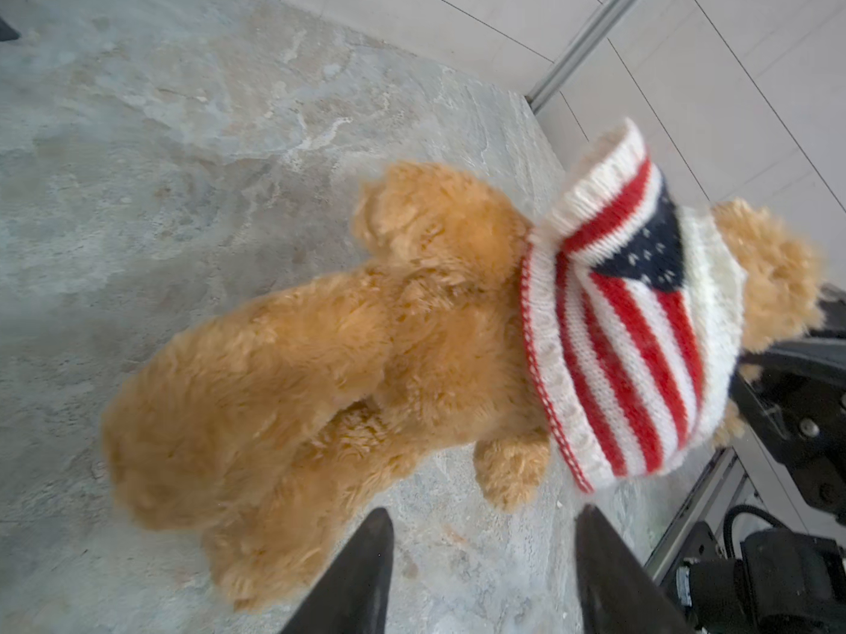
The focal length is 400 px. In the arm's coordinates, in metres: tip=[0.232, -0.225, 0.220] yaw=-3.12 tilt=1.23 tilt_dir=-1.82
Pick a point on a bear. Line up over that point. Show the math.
Bear: pixel (332, 362)
Spot straight below the gripper: (249, 599)
Gap right in the picture ~ -0.034 m (as if seen from straight overhead; perspective puts the point's pixel right of the landing spot)
Gap up in the picture ~ 0.045 m
Picture right, in the arm's axes = (cos(yaw), sin(yaw)) = (cos(-3.12), sin(-3.12)) = (-1.000, -0.022)
Picture up, in the arm's axes = (-sin(yaw), cos(yaw)) = (0.022, -1.000)
Move = gap right * picture right + gap up * picture up = -0.034 * (-1.000, -0.022) + 0.045 * (0.022, -1.000) = (0.035, -0.044) m
Target = tip + move = (0.232, -0.225) + (0.035, -0.044) = (0.267, -0.269) m
Length of the move = sqrt(0.035**2 + (-0.044)**2) = 0.056 m
Already lined up (within 0.02 m)? 0.056 >= 0.02, so no
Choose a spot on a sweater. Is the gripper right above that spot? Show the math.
Sweater: pixel (625, 350)
Spot straight below the gripper: (249, 599)
Gap right in the picture ~ 0.031 m
Gap up in the picture ~ 0.042 m
Picture right, in the arm's axes = (cos(yaw), sin(yaw)) = (cos(-3.12), sin(-3.12)) = (-1.000, -0.022)
Picture up, in the arm's axes = (-sin(yaw), cos(yaw)) = (0.022, -1.000)
Move = gap right * picture right + gap up * picture up = 0.031 * (-1.000, -0.022) + 0.042 * (0.022, -1.000) = (-0.030, -0.043) m
Target = tip + move = (0.232, -0.225) + (-0.030, -0.043) = (0.202, -0.268) m
Length of the move = sqrt((-0.030)**2 + (-0.043)**2) = 0.052 m
Lined up (within 0.02 m)? 0.052 >= 0.02, so no
